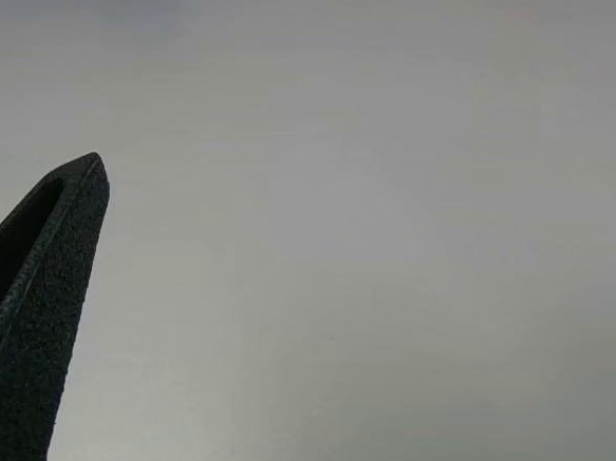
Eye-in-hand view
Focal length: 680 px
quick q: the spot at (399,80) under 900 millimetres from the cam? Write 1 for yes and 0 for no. 1
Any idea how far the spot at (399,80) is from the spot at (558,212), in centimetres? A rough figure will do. 13 centimetres
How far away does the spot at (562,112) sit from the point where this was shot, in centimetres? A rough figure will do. 36 centimetres
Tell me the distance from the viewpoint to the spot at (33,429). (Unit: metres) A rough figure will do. 0.09 metres
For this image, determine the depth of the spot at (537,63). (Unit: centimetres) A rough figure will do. 40 centimetres
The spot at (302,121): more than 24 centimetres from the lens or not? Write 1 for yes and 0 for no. 1
